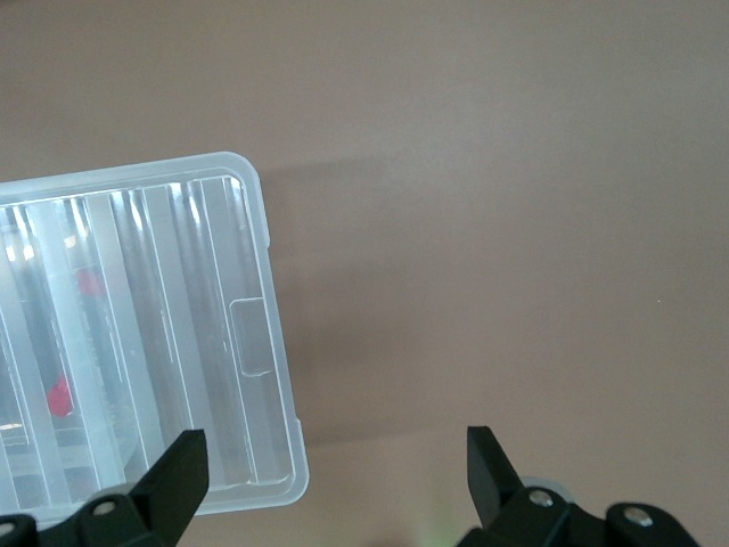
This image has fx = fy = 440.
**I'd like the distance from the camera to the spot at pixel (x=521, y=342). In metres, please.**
Its depth is about 0.656 metres.

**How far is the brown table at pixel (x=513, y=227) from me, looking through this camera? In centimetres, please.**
Around 63.0 centimetres.

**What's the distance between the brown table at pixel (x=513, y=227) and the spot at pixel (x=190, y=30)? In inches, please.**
Roughly 20.4 inches.

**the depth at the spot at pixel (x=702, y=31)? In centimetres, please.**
I'd say 58.8 centimetres.

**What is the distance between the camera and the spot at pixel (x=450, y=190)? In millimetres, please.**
622 millimetres from the camera.

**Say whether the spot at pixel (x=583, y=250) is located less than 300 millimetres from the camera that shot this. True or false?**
False

